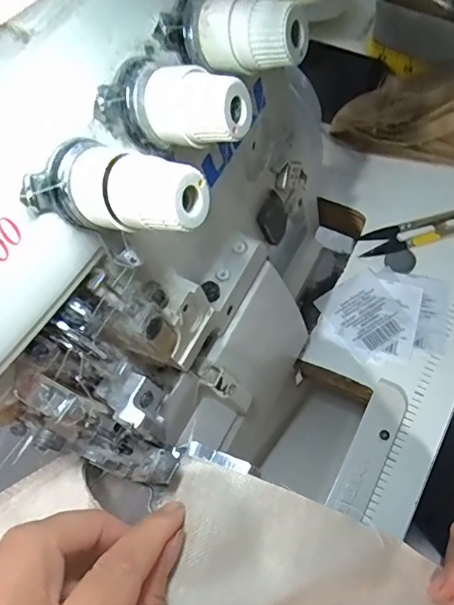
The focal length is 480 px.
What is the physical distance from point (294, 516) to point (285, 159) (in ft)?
0.62

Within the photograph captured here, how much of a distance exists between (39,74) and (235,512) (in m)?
0.17

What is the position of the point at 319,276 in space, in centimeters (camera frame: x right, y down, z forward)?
(7.1, -1.7, 36.3)

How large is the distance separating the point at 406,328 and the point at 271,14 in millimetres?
224

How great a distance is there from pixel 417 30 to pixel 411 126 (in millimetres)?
85

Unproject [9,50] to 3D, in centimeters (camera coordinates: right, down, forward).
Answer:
(-5.5, -6.5, 15.4)

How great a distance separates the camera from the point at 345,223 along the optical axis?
1.331ft

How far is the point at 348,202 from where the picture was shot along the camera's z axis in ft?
1.28

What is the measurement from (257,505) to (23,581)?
9.1 cm

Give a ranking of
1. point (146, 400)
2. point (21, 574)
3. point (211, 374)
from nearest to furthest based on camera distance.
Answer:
1. point (21, 574)
2. point (146, 400)
3. point (211, 374)

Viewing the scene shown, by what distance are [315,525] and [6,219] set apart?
168 mm

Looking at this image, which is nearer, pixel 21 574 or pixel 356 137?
pixel 21 574

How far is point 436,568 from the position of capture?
22.1 cm

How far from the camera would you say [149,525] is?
0.609 feet

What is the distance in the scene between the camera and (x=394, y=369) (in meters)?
0.32

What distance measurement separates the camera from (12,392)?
0.17 meters

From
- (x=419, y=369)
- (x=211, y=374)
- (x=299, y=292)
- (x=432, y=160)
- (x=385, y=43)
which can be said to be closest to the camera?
(x=211, y=374)

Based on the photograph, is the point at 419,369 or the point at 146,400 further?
the point at 419,369

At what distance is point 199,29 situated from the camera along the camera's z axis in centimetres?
17.7

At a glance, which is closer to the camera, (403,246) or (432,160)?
(403,246)

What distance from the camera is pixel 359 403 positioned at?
360 millimetres

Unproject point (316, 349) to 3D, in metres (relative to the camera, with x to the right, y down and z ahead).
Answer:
(0.064, 0.034, 0.333)

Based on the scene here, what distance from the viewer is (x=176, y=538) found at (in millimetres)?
191
